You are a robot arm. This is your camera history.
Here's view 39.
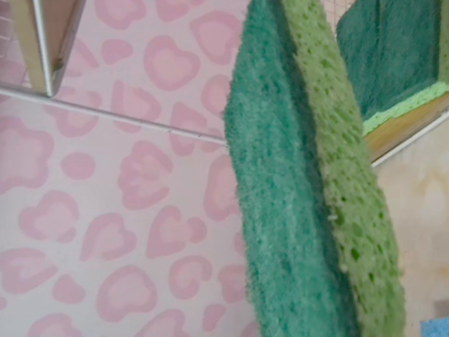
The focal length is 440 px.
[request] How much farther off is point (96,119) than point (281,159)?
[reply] 20.9 in
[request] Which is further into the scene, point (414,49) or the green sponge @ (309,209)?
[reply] point (414,49)
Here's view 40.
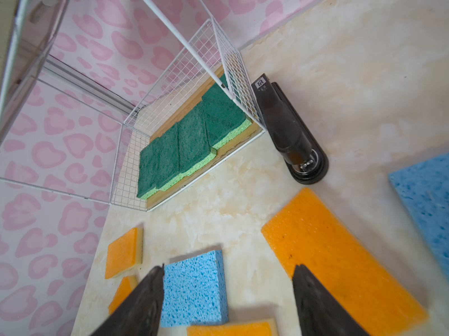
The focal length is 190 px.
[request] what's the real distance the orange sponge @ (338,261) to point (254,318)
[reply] 4.5 in
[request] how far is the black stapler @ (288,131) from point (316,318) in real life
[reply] 5.5 in
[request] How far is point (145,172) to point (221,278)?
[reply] 10.3 in
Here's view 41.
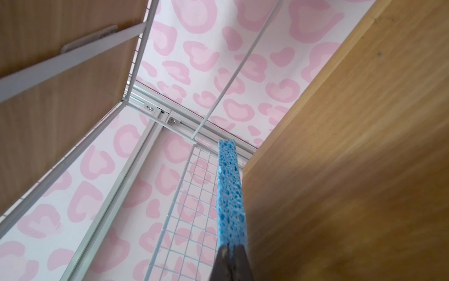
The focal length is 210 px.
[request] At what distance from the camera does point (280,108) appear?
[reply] 16.2 in
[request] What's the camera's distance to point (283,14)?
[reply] 10.7 in
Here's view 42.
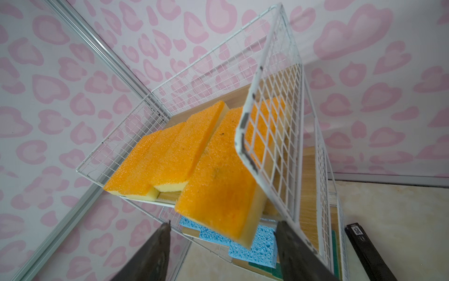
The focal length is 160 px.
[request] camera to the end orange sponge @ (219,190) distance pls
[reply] 4.3 in
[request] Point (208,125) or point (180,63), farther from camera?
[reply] point (180,63)
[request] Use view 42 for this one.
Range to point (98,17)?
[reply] 17.7 in
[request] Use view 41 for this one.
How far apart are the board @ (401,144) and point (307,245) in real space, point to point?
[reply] 2.7 in
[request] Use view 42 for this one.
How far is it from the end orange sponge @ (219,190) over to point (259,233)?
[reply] 7.1 in
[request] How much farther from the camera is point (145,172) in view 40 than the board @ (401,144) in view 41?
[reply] 12.2 in
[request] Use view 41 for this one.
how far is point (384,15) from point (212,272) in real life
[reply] 7.2 in
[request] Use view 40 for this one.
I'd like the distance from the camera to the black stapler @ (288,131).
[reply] 7.0 in
